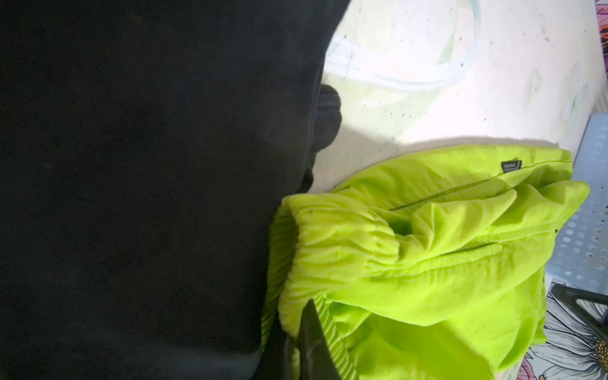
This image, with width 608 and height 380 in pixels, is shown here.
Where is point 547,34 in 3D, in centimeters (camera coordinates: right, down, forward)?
(30.4, -16.7, 25.7)

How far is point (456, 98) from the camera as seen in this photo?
189mm

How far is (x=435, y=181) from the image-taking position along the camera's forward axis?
0.17 meters

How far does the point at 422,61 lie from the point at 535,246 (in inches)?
9.55

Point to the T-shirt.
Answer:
(131, 197)

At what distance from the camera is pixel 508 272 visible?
21.0 centimetres

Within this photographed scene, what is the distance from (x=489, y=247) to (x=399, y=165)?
12.9cm

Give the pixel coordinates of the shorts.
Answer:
(427, 263)

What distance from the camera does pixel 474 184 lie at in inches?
7.74

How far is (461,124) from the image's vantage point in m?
0.20

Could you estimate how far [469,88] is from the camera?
0.20 metres

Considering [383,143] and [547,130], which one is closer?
[383,143]

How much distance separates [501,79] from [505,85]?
0.045ft

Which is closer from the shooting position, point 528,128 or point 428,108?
point 428,108

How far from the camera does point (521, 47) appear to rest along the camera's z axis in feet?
0.76

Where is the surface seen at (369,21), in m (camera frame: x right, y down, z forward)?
(0.045, -0.092, 0.130)

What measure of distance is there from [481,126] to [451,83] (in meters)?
0.07

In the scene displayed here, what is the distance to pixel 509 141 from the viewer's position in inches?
10.24

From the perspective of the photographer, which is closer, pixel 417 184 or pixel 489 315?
pixel 417 184
